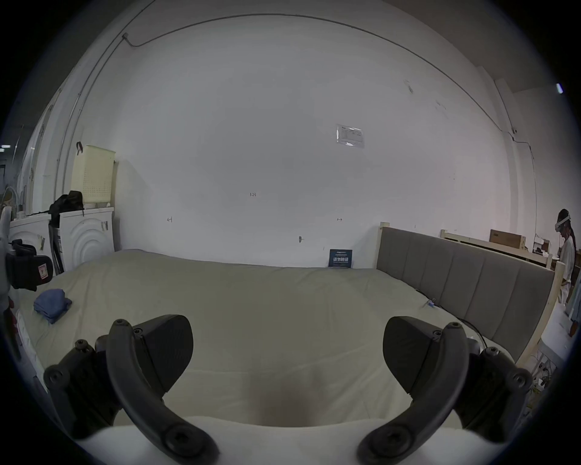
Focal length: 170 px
- farther from camera (the spot at (221, 306) vs the spot at (302, 196)): the spot at (302, 196)
- closer to camera (the spot at (422, 135) vs the spot at (161, 113)): the spot at (161, 113)
- depth to the spot at (302, 159): 1098 mm
- straight-line distance the spot at (422, 135) to the spot at (348, 325): 1752 mm
- Euclidean distance the spot at (302, 159) to the spot at (221, 306): 994 mm
- the spot at (354, 138) camera depth: 1105 mm
